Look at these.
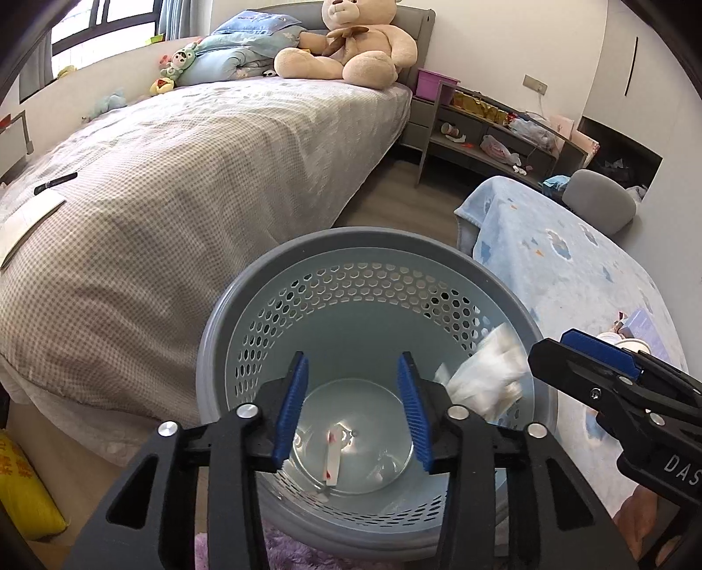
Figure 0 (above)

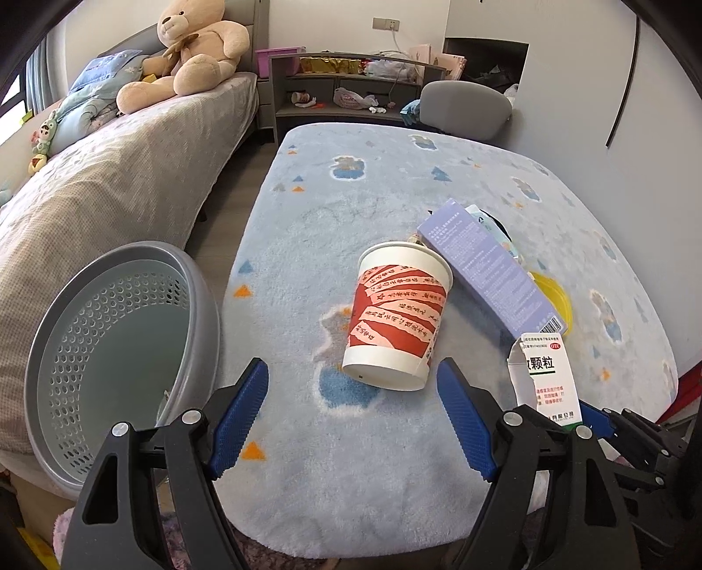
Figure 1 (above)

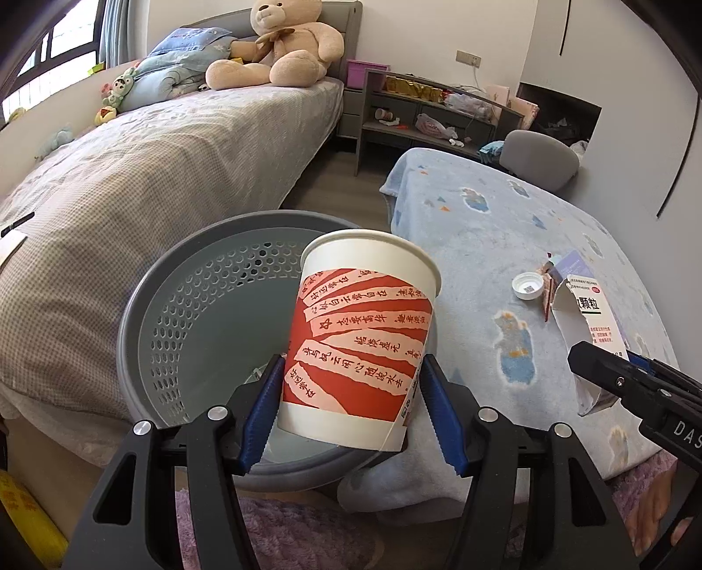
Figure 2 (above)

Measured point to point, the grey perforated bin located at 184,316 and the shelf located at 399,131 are fifty-one inches apart.
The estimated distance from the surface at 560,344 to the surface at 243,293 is fifteen inches.
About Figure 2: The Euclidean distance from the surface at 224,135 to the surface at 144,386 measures twenty-one inches.
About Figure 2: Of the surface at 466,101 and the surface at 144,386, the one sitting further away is the surface at 466,101.
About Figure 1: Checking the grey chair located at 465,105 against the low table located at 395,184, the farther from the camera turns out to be the grey chair.
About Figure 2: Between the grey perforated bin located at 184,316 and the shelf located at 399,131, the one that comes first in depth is the grey perforated bin.
